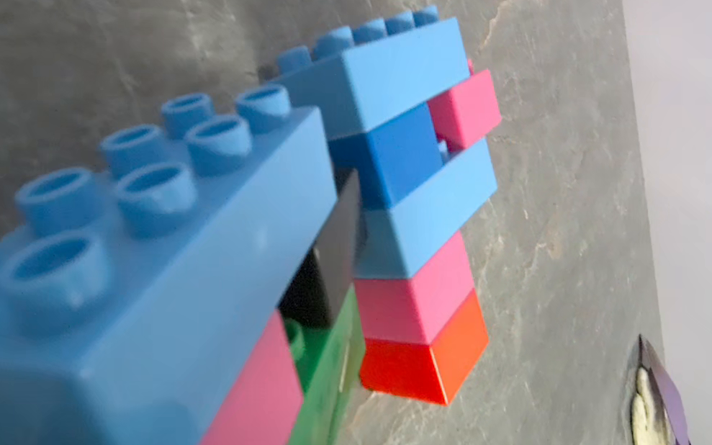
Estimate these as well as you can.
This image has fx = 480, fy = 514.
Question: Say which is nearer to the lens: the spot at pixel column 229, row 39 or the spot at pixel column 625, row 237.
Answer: I'd say the spot at pixel column 229, row 39.

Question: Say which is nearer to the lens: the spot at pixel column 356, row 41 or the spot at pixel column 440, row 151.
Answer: I'd say the spot at pixel column 356, row 41.

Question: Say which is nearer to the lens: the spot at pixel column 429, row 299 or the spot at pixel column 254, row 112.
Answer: I'd say the spot at pixel column 254, row 112.

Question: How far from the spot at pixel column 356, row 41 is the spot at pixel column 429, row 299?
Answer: I'd say 6.8 centimetres.

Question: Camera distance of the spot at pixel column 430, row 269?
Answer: Maybe 13.7 centimetres.

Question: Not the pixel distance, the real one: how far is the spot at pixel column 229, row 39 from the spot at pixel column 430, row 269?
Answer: 8.0 centimetres

